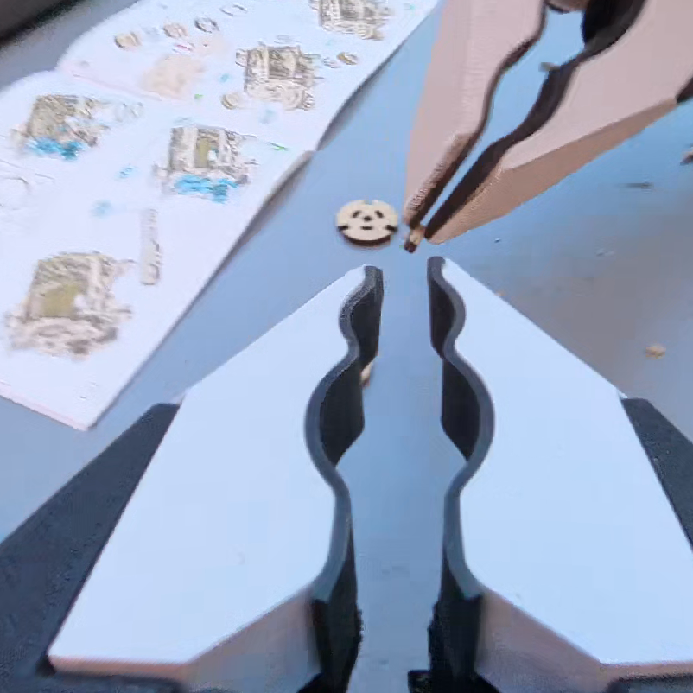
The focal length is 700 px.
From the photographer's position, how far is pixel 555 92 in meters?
0.152

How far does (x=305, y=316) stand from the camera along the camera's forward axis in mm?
116

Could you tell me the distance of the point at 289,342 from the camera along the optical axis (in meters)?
0.110

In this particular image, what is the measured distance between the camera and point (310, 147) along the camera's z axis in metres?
0.307

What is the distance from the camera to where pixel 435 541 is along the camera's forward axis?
0.662 ft

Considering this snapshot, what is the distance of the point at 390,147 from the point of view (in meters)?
0.310
